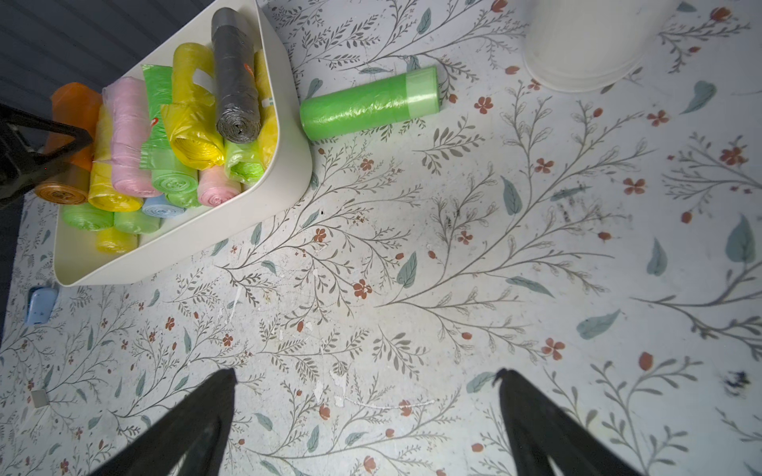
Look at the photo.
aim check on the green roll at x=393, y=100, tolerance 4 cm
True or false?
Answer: False.
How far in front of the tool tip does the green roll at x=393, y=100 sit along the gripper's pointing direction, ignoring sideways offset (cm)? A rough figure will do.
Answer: ~22 cm.
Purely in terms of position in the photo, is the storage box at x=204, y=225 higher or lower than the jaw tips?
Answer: Higher.
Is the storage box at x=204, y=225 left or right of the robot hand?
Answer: Left.
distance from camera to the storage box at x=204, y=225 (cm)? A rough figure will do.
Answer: ~28 cm.
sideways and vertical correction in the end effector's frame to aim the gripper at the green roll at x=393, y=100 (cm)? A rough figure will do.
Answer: 2 cm to the right and 8 cm up.
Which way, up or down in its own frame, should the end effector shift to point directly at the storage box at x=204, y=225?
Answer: Down.
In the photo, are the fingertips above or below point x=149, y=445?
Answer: Above.
